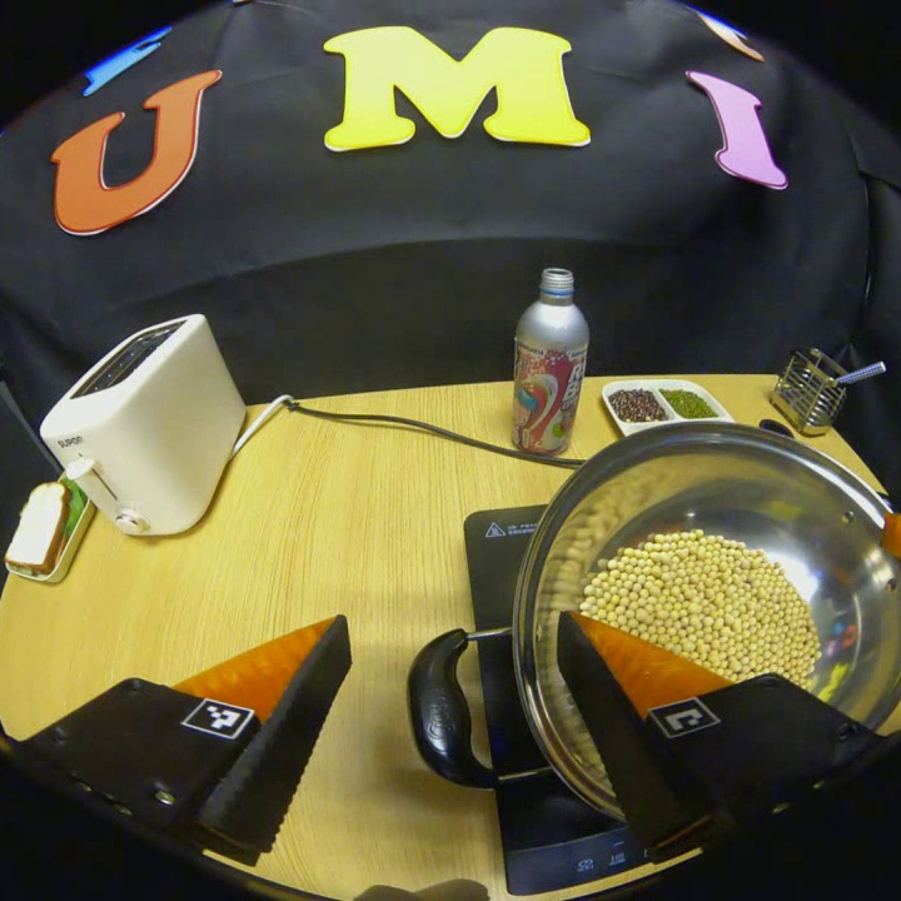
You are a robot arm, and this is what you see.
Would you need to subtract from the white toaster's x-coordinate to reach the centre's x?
no

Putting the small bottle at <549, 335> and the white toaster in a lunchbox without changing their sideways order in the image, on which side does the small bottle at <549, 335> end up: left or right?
right

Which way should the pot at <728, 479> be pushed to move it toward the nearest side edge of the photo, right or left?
right

